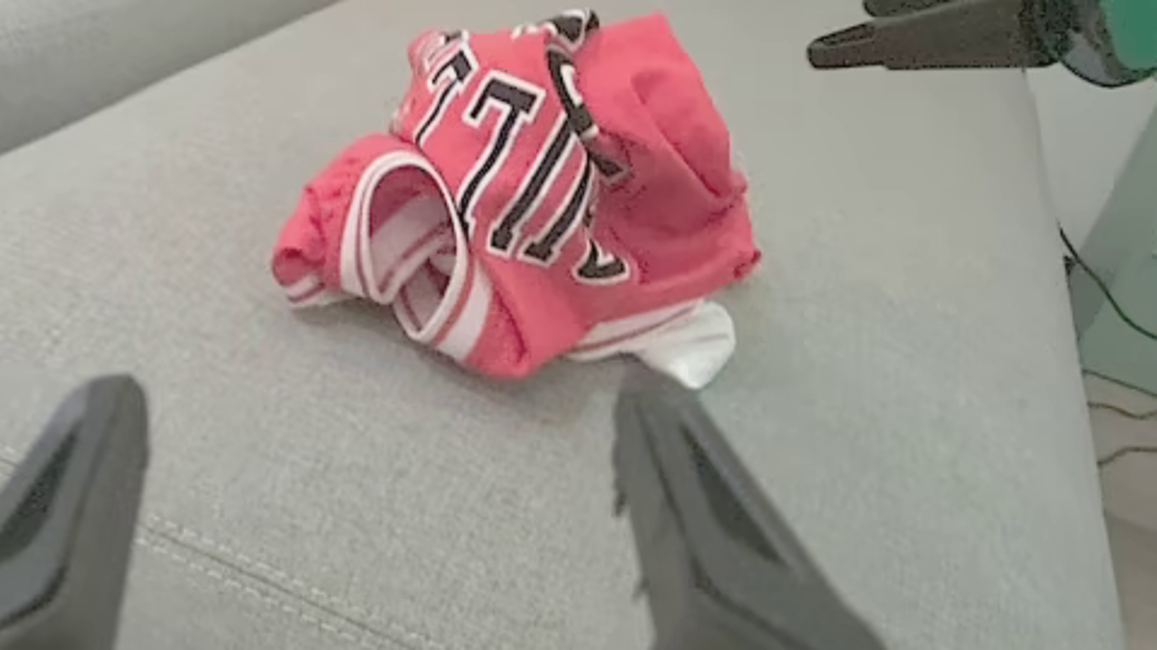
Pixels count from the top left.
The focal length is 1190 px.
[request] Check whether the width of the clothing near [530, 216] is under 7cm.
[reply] nope
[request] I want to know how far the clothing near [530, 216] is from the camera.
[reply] Estimated at 411mm.
